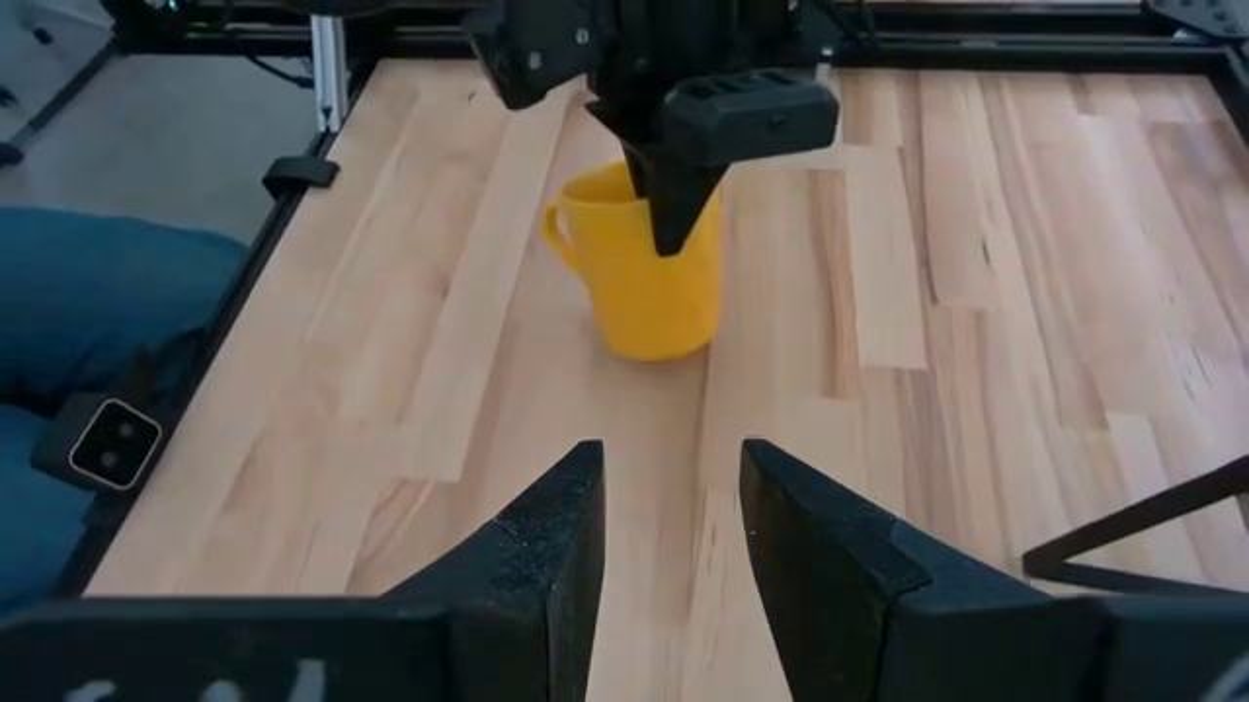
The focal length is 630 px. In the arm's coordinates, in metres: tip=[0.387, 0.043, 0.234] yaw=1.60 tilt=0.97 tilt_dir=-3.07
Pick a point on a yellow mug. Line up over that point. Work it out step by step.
Yellow mug: pixel (652, 291)
Where the gripper would land: (671, 674)
Gap right in the picture ≈ -0.003 m
Gap up in the picture ≈ 0.180 m
Picture right, in the arm's axes = (cos(yaw), sin(yaw)) = (cos(1.60), sin(1.60)) = (-0.029, 1.000)
Picture up, in the arm's axes = (-sin(yaw), cos(yaw)) = (-1.000, -0.029)
Move = gap right × picture right + gap up × picture up = -0.003 × (-0.029, 1.000) + 0.180 × (-1.000, -0.029) = (-0.180, -0.008) m
Target = tip + move = (0.387, 0.043) + (-0.180, -0.008) = (0.207, 0.035) m
Length of the move = √((-0.180)² + (-0.008)²) = 0.180 m
Lined up before the move (within 0.02 m)? 0.180 ≥ 0.02, so no
